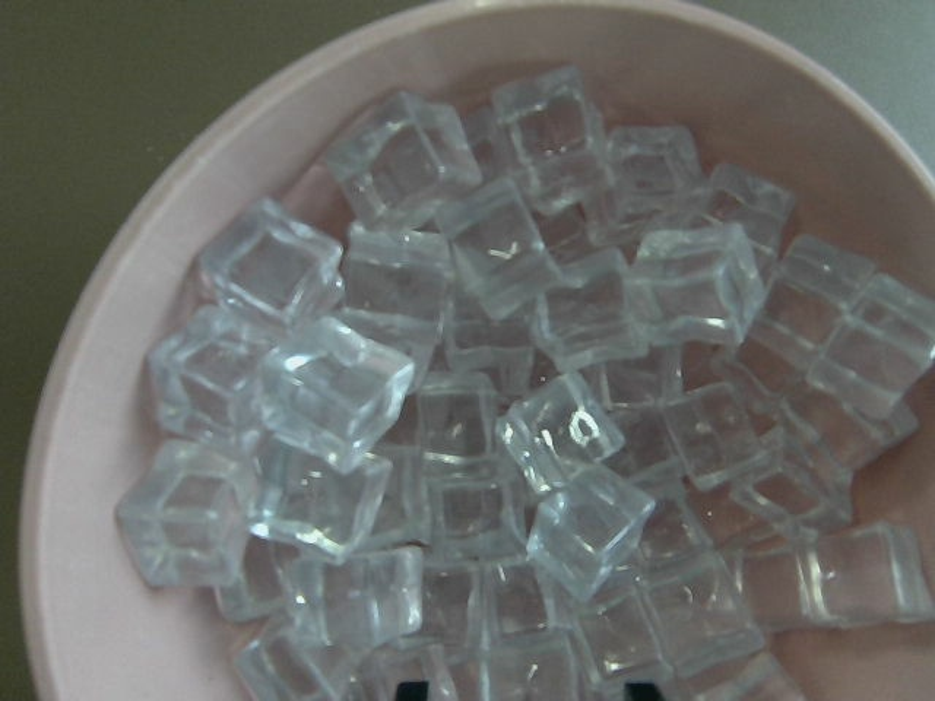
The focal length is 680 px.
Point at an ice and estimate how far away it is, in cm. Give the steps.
Location: (183, 514)
Endpoints: (171, 585), (197, 442)
Size in the image = √((197 - 171)² + (585 - 442)²) = 145 px
Physical size ≈ 3.1 cm
Distance from the camera = focal length · physical size / size in the image = 680 · 3.1 / 145 = 14.5 cm
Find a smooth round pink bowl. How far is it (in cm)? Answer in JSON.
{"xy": [111, 638], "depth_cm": 13.3}
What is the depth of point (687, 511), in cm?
18.4
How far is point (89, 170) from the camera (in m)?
0.20
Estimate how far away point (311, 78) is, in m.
0.11
